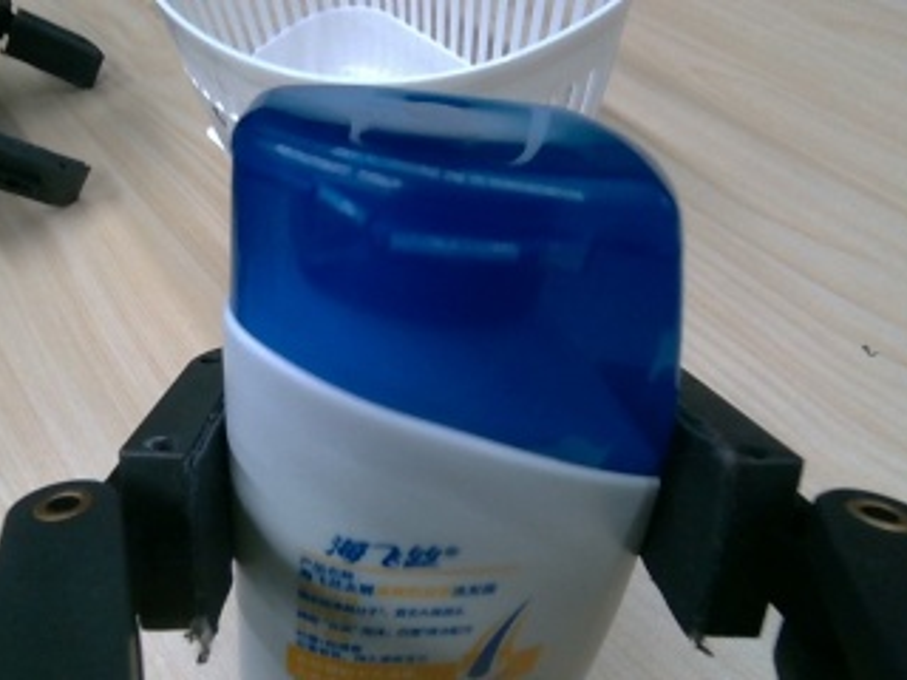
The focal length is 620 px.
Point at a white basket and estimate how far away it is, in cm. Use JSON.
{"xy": [503, 32], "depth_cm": 25.1}
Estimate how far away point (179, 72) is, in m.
0.32
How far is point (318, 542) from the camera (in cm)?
7.1
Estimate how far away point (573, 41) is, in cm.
15.3
